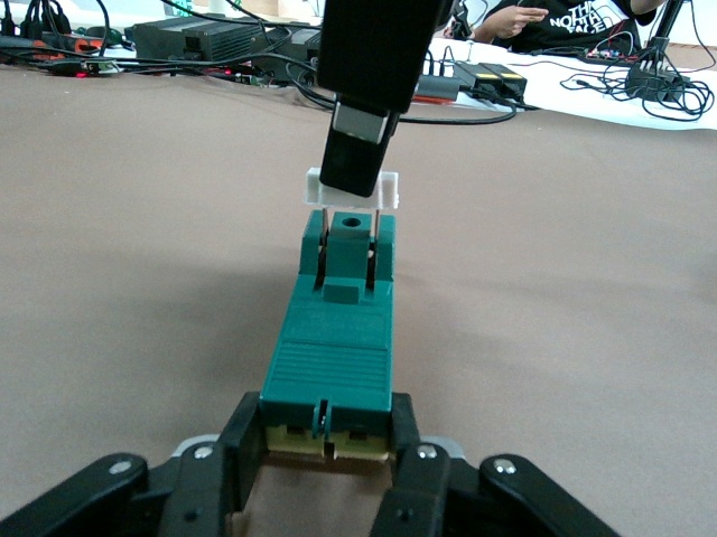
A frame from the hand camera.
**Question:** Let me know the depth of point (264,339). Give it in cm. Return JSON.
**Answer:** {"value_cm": 20.2}

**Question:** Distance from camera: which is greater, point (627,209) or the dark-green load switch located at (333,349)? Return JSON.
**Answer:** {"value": "point (627,209)"}

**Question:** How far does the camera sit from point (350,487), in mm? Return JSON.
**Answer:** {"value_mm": 147}

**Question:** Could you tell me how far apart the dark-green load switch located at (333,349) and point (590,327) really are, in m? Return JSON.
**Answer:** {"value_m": 0.145}

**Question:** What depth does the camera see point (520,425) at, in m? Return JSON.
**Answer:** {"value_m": 0.172}

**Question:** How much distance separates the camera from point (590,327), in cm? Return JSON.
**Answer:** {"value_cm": 22.4}

